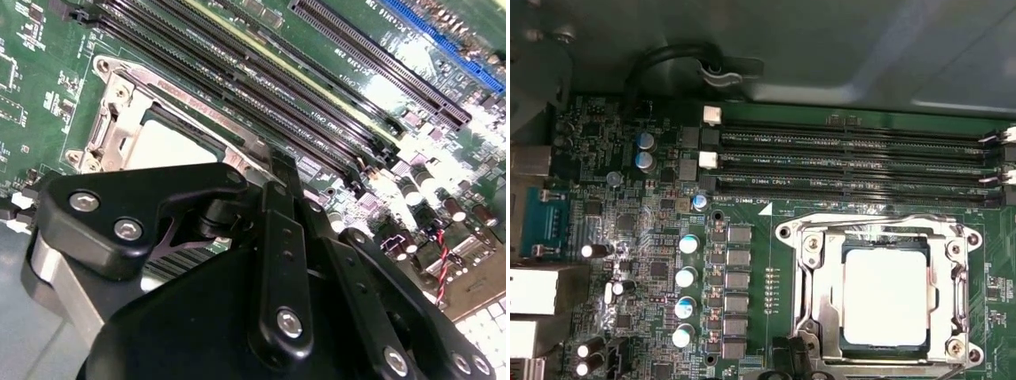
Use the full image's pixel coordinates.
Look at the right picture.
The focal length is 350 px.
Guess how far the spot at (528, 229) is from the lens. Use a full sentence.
The depth at the spot at (528, 229) is 15.3cm.
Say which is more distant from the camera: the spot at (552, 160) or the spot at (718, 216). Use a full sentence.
Between the spot at (552, 160) and the spot at (718, 216), the one lying at greater depth is the spot at (718, 216).
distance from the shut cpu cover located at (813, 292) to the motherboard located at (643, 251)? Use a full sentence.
As the crow flies, the shut cpu cover located at (813, 292) to the motherboard located at (643, 251) is 8.2cm.
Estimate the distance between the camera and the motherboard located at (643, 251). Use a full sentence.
From the viewpoint of this photo, the motherboard located at (643, 251) is 16.4cm away.
